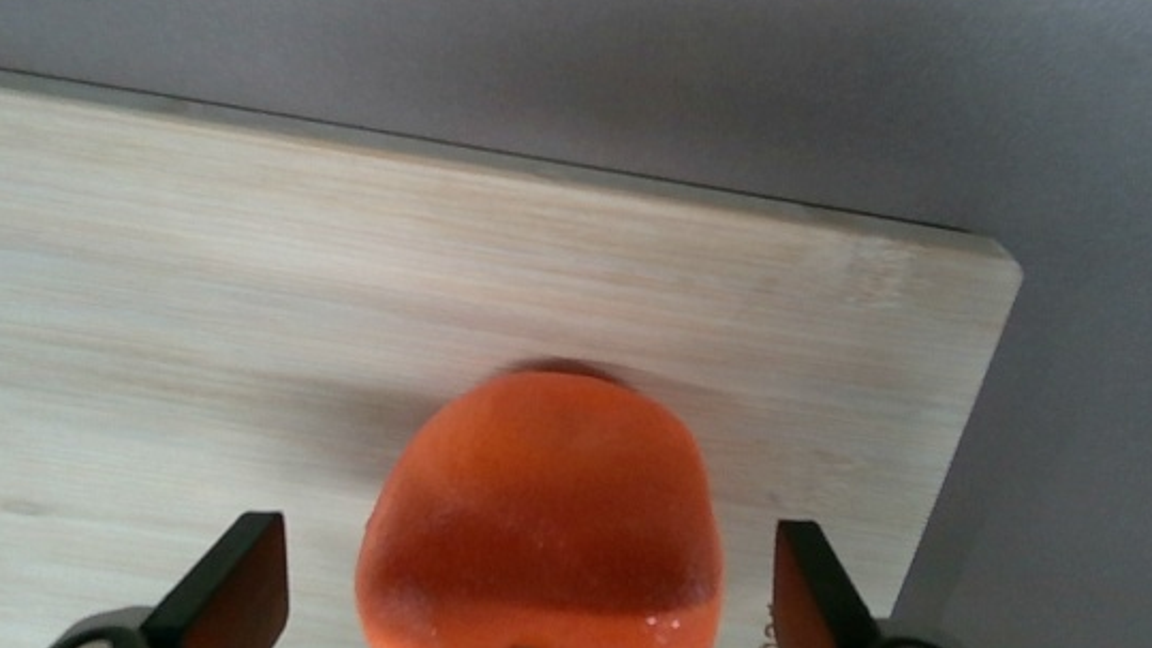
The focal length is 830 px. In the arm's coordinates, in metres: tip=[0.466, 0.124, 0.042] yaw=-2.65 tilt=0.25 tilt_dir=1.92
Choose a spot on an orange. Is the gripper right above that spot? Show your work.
Orange: at (537, 550)
Where the gripper would land: (531, 564)
Error right in the image ≈ 0.003 m
Error up in the image ≈ 0.016 m
Image right, in the arm's axes = (cos(yaw), sin(yaw)) = (cos(-2.65), sin(-2.65)) = (-0.882, -0.472)
Image up, in the arm's axes = (-sin(yaw), cos(yaw)) = (0.472, -0.882)
Move = error right × image right + error up × image up = 0.003 × (-0.882, -0.472) + 0.016 × (0.472, -0.882) = (0.005, -0.016) m
Target = tip + move = (0.466, 0.124) + (0.005, -0.016) = (0.471, 0.108) m
Length of the move = √(0.005² + (-0.016)²) = 0.017 m
Lined up (within 0.02 m)? 0.017 < 0.02, so yes
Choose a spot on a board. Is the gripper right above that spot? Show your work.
Board: at (216, 285)
Where the gripper would land: (531, 564)
Error right in the image ≈ -0.072 m
Error up in the image ≈ 0.046 m
Image right, in the arm's axes = (cos(yaw), sin(yaw)) = (cos(-2.65), sin(-2.65)) = (-0.882, -0.472)
Image up, in the arm's axes = (-sin(yaw), cos(yaw)) = (0.472, -0.882)
Move = error right × image right + error up × image up = -0.072 × (-0.882, -0.472) + 0.046 × (0.472, -0.882) = (0.085, -0.007) m
Target = tip + move = (0.466, 0.124) + (0.085, -0.007) = (0.551, 0.117) m
Length of the move = √(0.085² + (-0.007)²) = 0.085 m
Lined up (within 0.02 m)? 0.085 ≥ 0.02, so no
